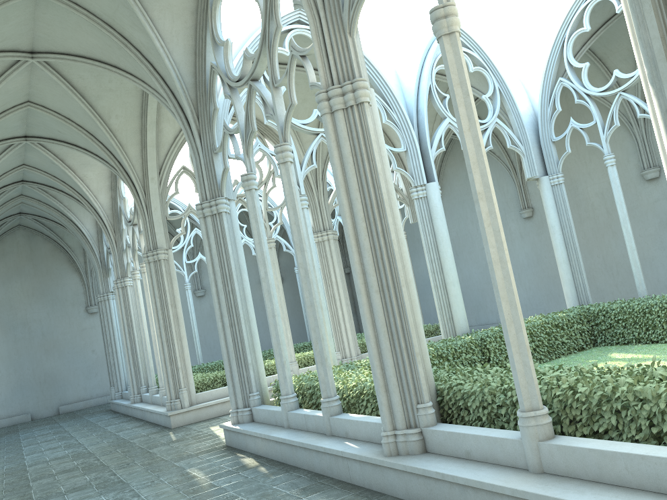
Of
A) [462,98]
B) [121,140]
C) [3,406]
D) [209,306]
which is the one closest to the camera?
[462,98]

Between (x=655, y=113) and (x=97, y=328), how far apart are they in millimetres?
25013

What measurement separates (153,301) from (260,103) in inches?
224

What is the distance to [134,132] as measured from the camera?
13709 mm

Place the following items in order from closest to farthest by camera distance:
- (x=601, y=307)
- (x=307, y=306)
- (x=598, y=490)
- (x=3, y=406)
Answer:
1. (x=598, y=490)
2. (x=307, y=306)
3. (x=601, y=307)
4. (x=3, y=406)

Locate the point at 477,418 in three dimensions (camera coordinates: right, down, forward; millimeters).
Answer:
(1378, 1615, 5699)

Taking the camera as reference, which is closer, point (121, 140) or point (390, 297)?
point (390, 297)

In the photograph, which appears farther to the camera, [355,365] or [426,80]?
[426,80]

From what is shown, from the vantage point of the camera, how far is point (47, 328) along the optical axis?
79.5 feet

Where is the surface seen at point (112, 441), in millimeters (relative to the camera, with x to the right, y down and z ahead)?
(-4884, 4217, 13202)

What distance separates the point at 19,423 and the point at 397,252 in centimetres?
2238

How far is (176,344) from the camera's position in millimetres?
13756

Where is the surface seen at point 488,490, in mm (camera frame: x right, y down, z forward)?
(1168, 1817, 4496)

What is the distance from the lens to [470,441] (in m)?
5.06

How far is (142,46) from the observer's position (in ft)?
32.6

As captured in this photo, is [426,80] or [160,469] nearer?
[160,469]

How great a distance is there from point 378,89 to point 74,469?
9248mm

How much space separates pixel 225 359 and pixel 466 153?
252 inches

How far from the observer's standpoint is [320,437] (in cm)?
729

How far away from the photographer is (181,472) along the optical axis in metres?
8.59

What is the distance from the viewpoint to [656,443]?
4.11m

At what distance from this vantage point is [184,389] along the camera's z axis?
1362cm

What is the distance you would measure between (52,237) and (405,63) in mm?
17501
